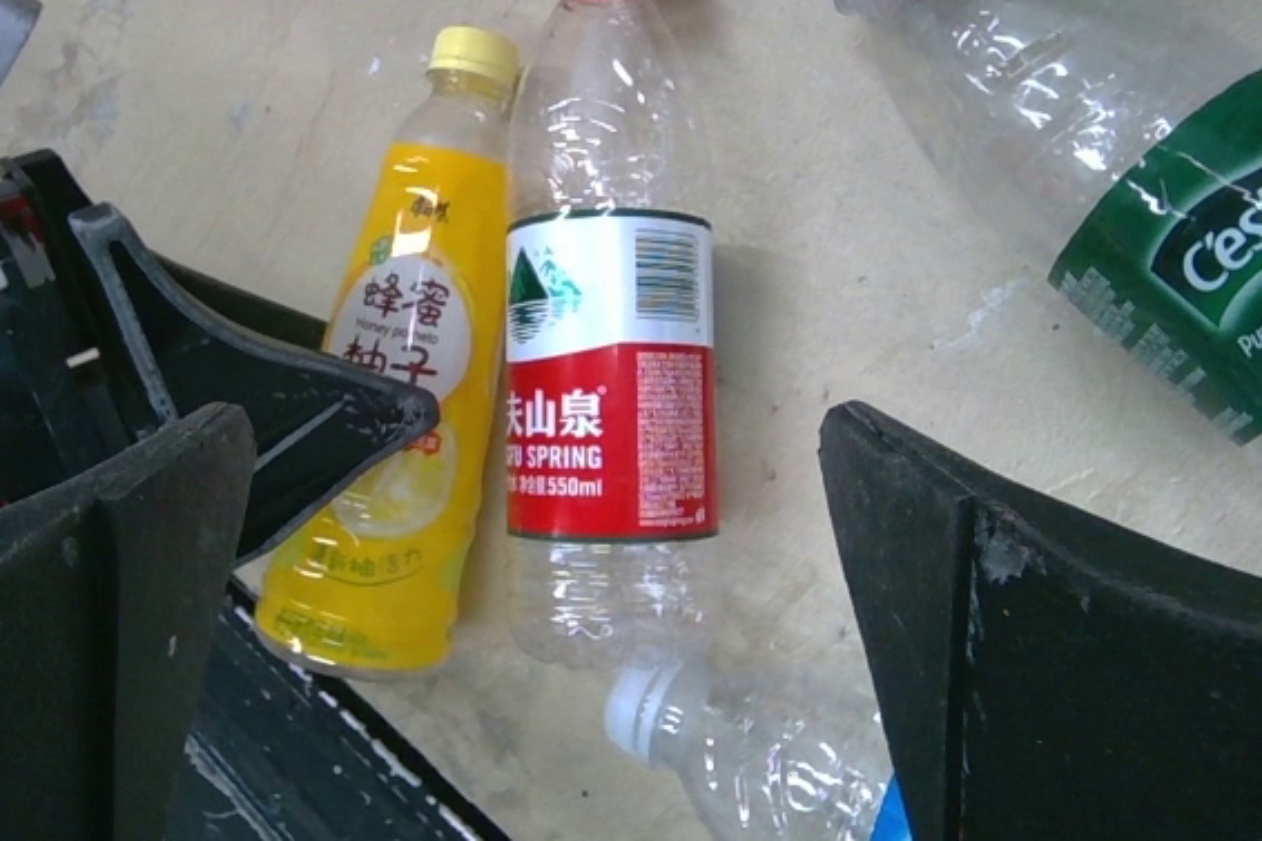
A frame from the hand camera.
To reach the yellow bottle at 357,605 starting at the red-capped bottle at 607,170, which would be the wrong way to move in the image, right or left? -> Right
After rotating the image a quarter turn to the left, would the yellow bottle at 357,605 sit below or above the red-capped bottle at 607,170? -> Below
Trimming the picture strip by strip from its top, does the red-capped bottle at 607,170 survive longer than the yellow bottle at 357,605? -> No
